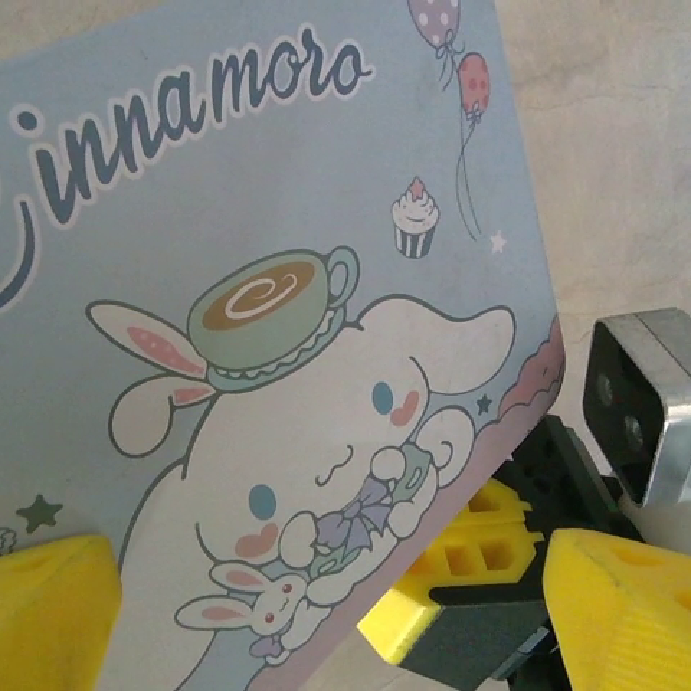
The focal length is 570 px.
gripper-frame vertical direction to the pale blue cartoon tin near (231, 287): Up.
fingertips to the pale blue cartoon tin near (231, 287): 5.5 centimetres.
